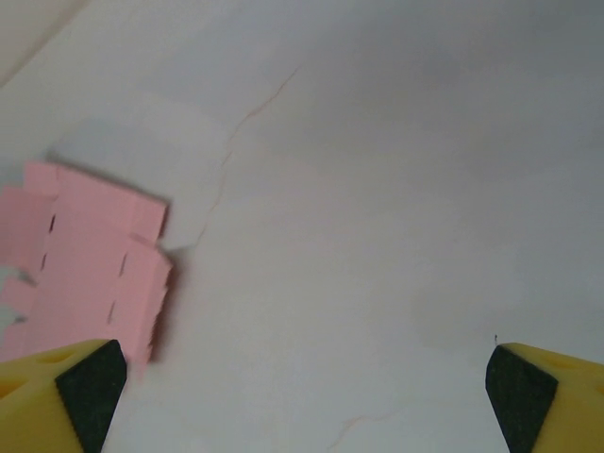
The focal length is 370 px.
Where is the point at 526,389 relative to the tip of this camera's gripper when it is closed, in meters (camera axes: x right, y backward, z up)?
(0.047, 0.015, -0.001)

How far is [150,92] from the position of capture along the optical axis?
338 mm

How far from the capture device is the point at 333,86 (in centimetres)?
23.4

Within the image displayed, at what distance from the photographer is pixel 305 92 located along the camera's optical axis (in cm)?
24.6

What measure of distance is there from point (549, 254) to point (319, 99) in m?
0.16

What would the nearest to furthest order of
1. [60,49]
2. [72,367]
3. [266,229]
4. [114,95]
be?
[72,367]
[266,229]
[114,95]
[60,49]

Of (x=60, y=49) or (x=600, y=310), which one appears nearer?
(x=600, y=310)

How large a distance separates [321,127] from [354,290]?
0.10m

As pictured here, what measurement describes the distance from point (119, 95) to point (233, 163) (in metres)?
0.18

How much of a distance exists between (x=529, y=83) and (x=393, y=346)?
148 millimetres

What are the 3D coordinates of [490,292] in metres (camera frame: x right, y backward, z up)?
(0.091, -0.176, -0.031)

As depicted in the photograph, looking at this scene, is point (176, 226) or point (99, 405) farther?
point (176, 226)

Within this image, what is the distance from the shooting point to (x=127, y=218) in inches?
13.30

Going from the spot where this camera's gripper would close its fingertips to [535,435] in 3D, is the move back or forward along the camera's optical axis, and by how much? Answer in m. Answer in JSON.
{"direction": "back", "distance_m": 0.018}

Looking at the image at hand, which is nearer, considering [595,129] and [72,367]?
[72,367]

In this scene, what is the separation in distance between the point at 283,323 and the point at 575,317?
153mm

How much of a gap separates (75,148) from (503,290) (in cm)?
42.6

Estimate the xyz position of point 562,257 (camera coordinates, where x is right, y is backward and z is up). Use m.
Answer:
(0.116, -0.162, -0.014)

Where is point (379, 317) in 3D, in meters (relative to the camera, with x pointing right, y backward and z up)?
(0.044, -0.204, -0.050)

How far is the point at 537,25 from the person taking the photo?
17.6 centimetres

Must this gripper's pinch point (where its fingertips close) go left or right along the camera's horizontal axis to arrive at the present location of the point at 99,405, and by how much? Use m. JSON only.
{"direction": "left", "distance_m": 0.048}

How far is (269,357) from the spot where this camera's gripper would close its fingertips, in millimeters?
156

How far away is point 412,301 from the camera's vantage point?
0.20 metres

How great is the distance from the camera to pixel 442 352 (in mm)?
185

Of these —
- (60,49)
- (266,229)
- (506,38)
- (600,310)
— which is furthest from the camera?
(60,49)

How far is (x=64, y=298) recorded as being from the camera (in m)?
0.38

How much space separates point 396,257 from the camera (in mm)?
202
